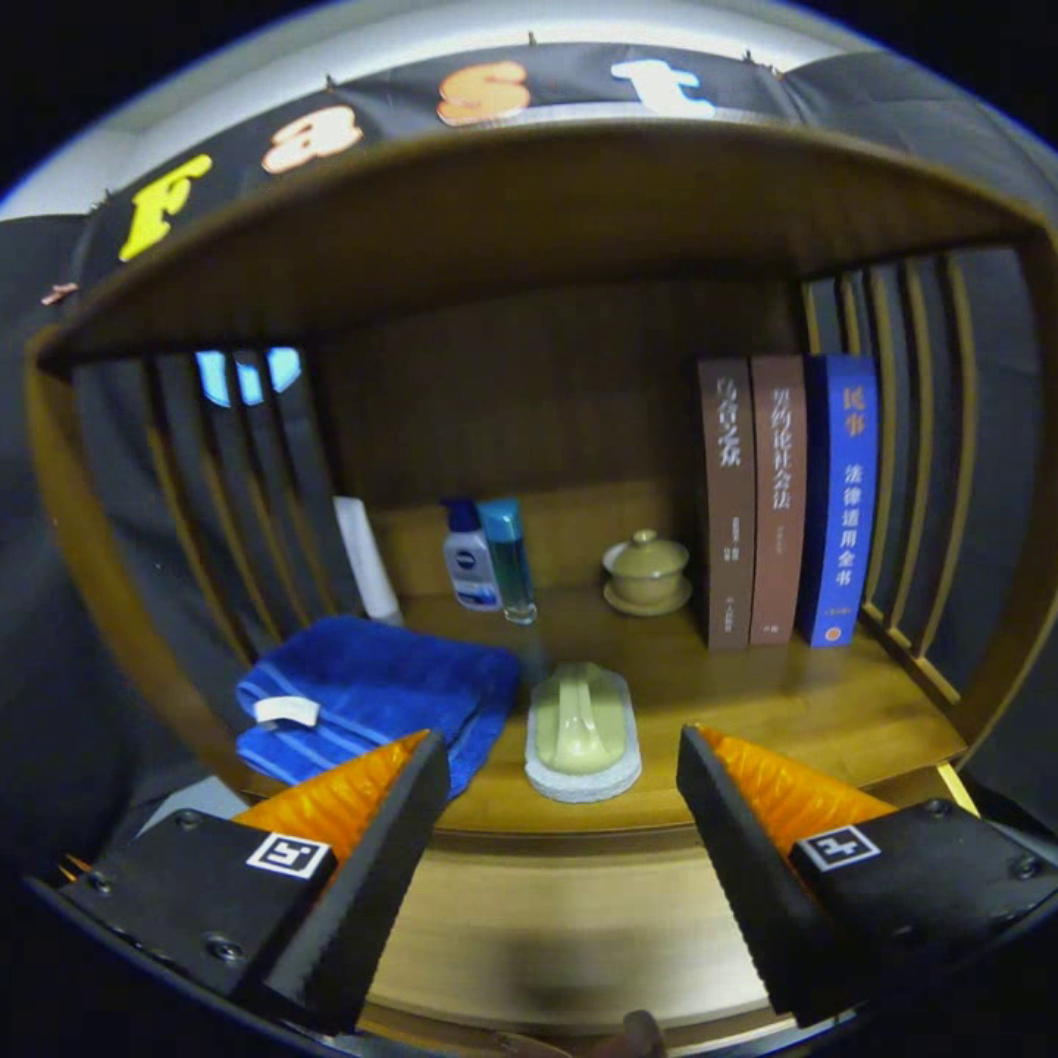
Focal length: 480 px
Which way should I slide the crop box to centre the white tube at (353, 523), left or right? Left
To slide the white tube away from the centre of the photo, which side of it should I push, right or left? Right
